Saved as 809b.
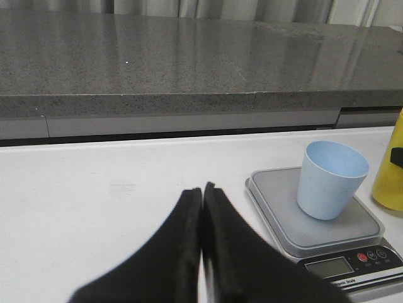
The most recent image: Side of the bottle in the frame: right.
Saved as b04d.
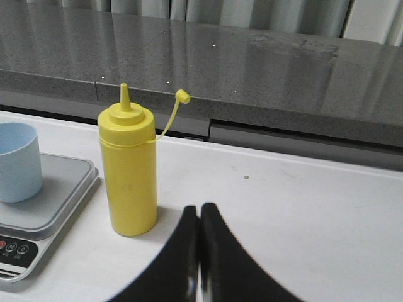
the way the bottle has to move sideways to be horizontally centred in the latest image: right.
